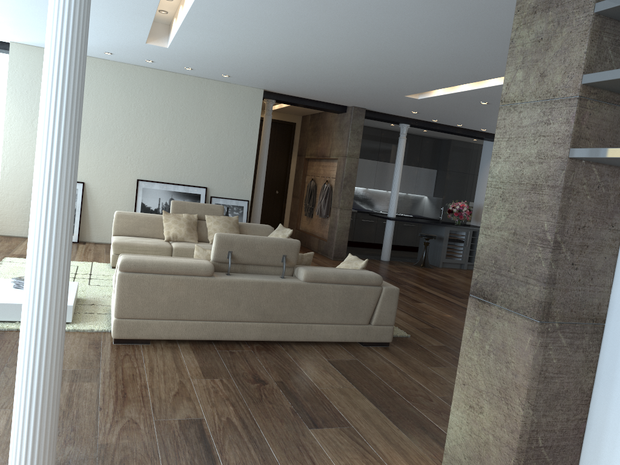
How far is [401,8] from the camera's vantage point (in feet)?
14.5

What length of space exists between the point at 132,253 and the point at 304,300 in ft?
10.6

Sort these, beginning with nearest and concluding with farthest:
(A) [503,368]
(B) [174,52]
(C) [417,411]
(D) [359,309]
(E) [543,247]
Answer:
(E) [543,247] < (A) [503,368] < (C) [417,411] < (D) [359,309] < (B) [174,52]

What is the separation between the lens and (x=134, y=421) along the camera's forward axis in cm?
309

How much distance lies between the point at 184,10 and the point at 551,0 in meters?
4.17

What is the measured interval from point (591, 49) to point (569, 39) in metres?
0.12

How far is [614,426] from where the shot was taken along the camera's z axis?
2468 millimetres

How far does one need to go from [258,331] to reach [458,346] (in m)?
2.18

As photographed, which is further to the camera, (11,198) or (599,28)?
(11,198)

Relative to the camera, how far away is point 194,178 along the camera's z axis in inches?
370

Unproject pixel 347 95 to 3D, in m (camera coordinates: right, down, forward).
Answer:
(0.63, -2.33, 9.12)

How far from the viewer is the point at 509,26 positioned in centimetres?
453

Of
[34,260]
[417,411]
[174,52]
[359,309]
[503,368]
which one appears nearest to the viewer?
[34,260]

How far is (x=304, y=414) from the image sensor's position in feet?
11.4

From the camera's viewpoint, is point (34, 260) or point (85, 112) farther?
point (85, 112)

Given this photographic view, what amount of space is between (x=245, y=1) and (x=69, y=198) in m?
3.17

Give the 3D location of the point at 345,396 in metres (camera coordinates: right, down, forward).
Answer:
(0.25, 1.18, 3.84)

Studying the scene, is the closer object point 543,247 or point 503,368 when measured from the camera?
point 543,247

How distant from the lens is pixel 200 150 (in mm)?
9371

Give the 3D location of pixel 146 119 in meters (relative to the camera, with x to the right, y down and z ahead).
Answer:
(-2.73, -1.89, 9.00)

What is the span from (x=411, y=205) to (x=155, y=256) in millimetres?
10760

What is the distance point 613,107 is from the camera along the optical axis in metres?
2.39

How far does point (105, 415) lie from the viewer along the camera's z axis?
3118mm
